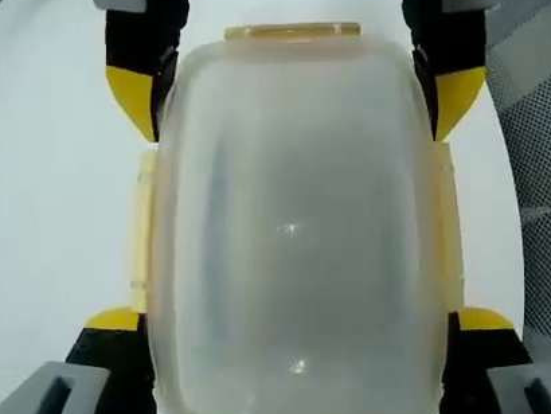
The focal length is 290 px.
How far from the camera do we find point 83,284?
180 mm

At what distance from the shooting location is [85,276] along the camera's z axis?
181mm

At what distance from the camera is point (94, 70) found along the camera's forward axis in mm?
223

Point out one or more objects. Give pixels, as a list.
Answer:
- clear plastic food container (293,254)
- white counter (24,187)

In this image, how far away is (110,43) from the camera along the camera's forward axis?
7.6 centimetres

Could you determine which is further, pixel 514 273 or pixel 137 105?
pixel 514 273

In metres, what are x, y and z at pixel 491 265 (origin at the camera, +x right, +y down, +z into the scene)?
(0.134, 0.042, 0.140)

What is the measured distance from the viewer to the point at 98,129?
0.669 ft

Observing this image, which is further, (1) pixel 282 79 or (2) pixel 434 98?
(1) pixel 282 79

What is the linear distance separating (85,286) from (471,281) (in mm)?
270

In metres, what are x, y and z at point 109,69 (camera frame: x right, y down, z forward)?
(-0.064, -0.048, 0.084)

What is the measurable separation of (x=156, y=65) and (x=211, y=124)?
65 mm

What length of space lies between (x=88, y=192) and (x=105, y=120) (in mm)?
63

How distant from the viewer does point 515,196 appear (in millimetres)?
144

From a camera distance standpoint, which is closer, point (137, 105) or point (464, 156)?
point (137, 105)

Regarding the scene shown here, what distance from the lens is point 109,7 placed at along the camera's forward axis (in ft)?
0.209

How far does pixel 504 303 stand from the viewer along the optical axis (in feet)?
0.436

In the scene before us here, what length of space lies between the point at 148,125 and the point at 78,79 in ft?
0.706
